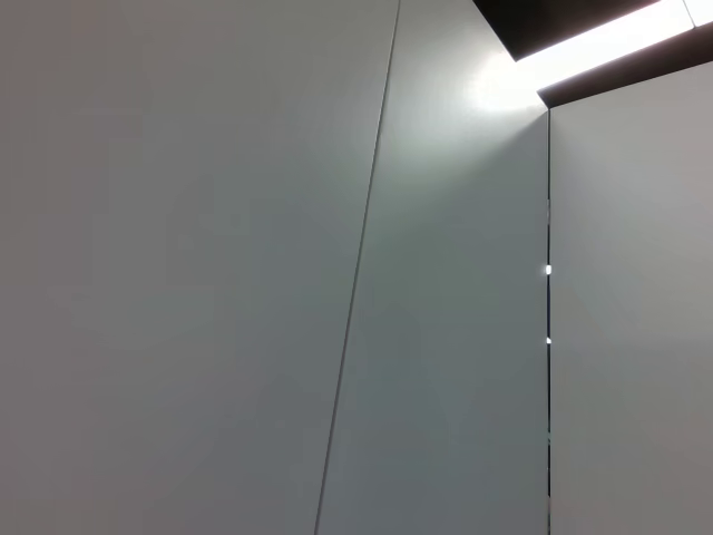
- Which is farther from the spot the photo was taken from, the spot at (628, 262) or the spot at (120, 387)?
- The spot at (628, 262).
- What's farther from the viewpoint: the spot at (137, 447) or the spot at (517, 167)?
- The spot at (517, 167).
- The spot at (120, 387) and the spot at (628, 262): distance? Measure in centimeters. Round it.
- 72 centimeters.
- How much distance separates the camera from the spot at (643, 475)? Measure in centimeters. Round it.
- 81 centimeters.
- Range to the spot at (292, 41)? Measure in centimeters. Round it.
- 53 centimeters.
- How far does the camera sit from the spot at (245, 115)? Measure in centimeters. Round it.
- 47 centimeters.
- What's the length of the vector from the spot at (643, 475) to the spot at (292, 41)? Measure in centimeters. Round it.
- 64 centimeters.
- Between the spot at (517, 167) and the spot at (245, 115), what's the distance? Measure in centimeters. Round it.
- 53 centimeters.
